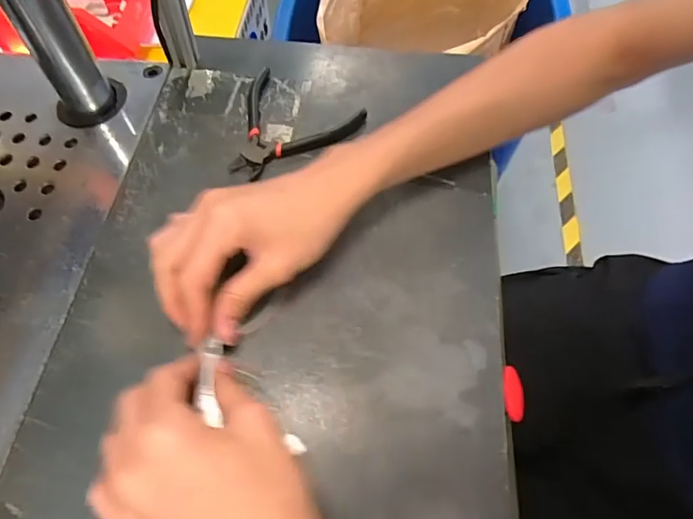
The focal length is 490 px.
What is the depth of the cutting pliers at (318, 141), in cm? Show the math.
Opposite edges: (250, 83), (359, 130)
Physical size parallel to the image plane ≈ 10.0 cm
Apparent size = √((359 - 250)² + (130 - 83)²) = 119 px
Depth = focal length · physical size / apparent size = 490 · 10.0 / 119 = 41.2 cm
